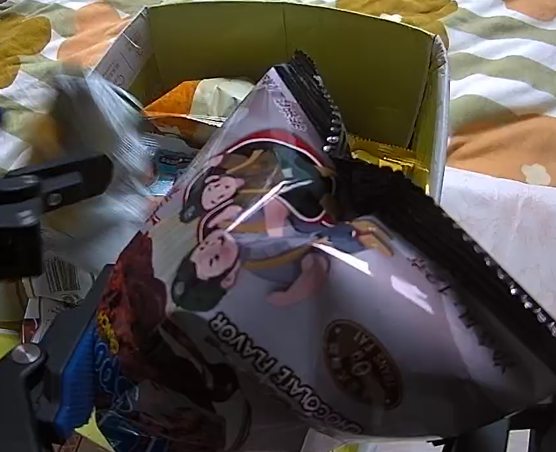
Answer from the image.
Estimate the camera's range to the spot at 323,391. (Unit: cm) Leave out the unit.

6.6

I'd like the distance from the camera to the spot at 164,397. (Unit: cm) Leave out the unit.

7.8

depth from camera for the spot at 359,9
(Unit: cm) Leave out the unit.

65.2

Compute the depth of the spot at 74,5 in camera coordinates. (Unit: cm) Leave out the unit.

69.1

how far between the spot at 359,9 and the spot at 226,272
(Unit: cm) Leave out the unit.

72.8

